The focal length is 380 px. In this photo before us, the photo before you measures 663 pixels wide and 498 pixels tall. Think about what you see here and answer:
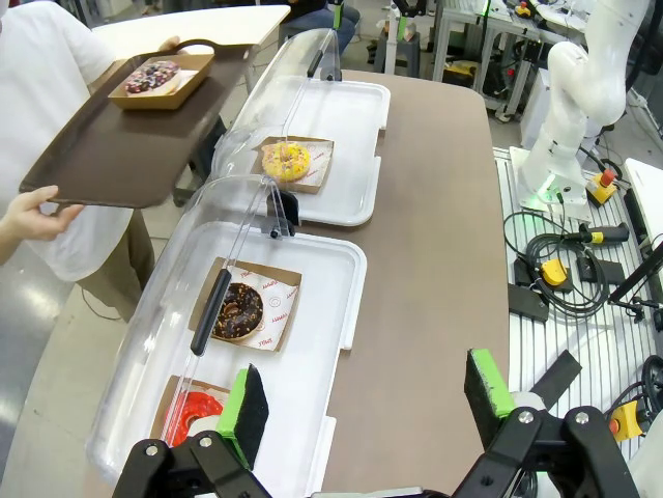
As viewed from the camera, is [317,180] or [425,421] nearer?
[425,421]

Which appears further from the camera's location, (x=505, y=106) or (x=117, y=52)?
(x=505, y=106)

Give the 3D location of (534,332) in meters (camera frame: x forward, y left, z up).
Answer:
(0.694, -0.428, -0.165)

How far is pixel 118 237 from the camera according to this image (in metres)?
0.803

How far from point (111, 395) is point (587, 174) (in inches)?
49.76

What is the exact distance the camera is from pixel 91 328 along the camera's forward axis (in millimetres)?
1465

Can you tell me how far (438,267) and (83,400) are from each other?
5.005ft

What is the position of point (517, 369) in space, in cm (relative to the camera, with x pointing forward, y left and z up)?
(65.5, -37.2, -23.0)

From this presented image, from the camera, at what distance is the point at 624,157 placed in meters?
2.127

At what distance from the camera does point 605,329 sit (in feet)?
2.249

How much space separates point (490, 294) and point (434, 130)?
424 millimetres

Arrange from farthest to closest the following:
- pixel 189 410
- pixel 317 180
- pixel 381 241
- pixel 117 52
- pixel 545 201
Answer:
pixel 117 52, pixel 545 201, pixel 317 180, pixel 381 241, pixel 189 410

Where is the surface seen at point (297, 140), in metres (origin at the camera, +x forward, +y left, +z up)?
(0.752, 0.066, 0.233)

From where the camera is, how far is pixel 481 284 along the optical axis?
1.957ft

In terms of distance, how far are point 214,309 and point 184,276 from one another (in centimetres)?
9.0

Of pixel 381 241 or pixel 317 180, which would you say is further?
pixel 317 180

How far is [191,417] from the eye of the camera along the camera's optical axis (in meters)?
0.444

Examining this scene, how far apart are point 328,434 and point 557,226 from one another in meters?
0.766

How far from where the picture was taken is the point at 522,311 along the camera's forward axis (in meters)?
0.708

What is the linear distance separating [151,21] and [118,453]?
1.770 metres

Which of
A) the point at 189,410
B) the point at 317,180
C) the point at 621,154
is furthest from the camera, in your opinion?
the point at 621,154

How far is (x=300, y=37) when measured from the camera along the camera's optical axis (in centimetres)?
73.8

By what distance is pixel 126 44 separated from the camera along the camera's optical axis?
48.72 inches
